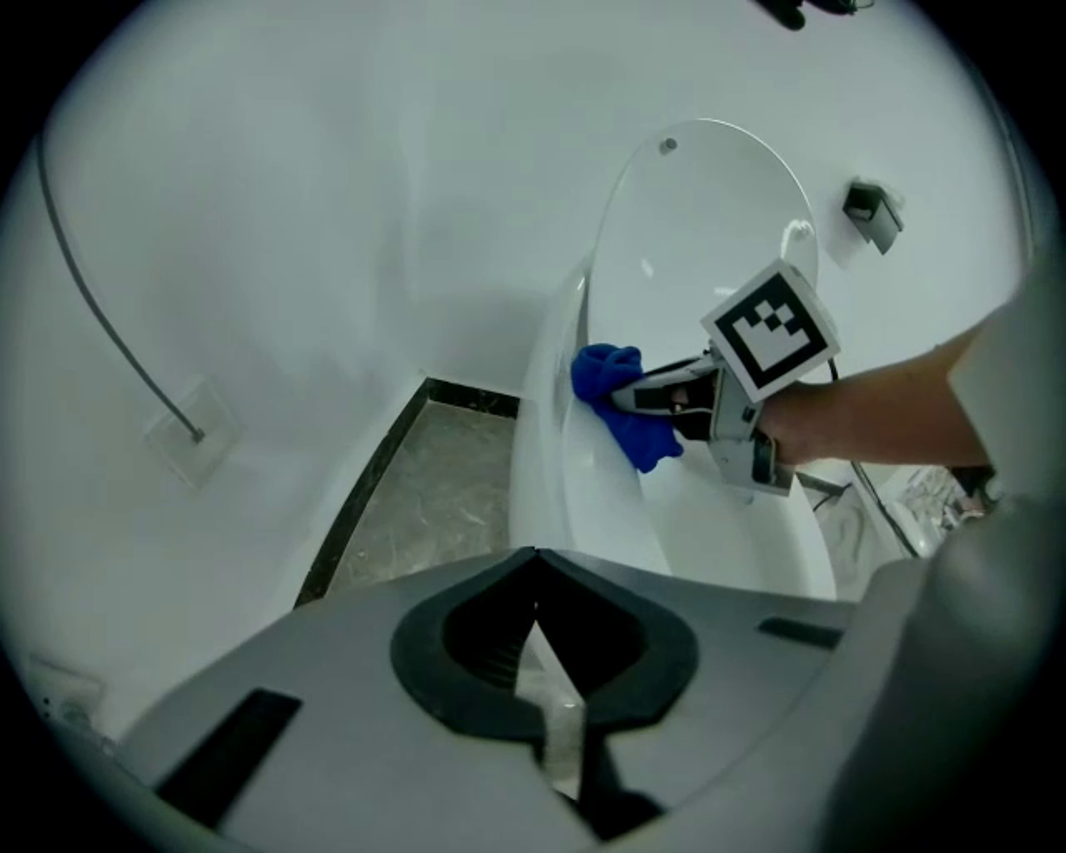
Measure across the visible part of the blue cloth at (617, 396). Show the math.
Physical span: about 13.4 cm
Endpoints: (595, 346), (650, 469)
Span in pixels = sqrt((650 - 595)^2 + (469 - 346)^2) = 135 px
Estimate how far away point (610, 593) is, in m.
0.067
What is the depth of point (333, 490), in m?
0.424
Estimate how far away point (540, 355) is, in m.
0.309
